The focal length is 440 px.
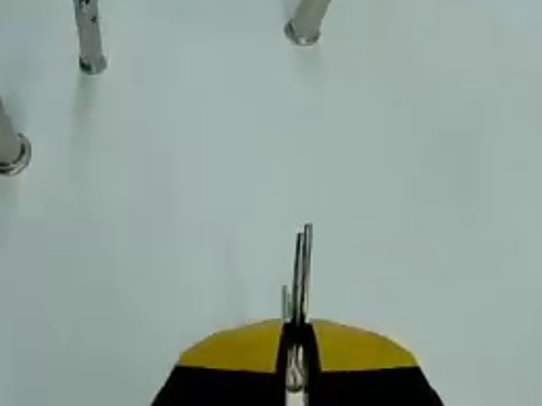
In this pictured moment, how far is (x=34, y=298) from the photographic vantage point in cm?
19.0

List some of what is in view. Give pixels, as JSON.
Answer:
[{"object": "held cotter pin", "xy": [303, 275]}]

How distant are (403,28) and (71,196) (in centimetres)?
27.7

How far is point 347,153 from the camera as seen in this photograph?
0.264 meters

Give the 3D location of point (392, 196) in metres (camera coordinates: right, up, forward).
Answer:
(0.073, 0.003, 0.259)

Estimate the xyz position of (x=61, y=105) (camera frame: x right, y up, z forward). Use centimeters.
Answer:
(-12.3, 5.4, 23.4)

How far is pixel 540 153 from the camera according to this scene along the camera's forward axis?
0.307 metres

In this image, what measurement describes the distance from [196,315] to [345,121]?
0.150m

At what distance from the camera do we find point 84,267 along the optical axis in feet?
0.667

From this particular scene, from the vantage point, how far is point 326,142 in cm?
26.4

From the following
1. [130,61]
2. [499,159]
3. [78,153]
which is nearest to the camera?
[78,153]

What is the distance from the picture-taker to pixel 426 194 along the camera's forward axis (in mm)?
265

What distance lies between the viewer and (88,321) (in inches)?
7.61

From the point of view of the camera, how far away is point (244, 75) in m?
0.270

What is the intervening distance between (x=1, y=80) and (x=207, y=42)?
139mm

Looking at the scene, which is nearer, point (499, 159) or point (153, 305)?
point (153, 305)

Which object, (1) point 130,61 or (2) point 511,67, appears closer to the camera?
(1) point 130,61

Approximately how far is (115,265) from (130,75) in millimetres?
117
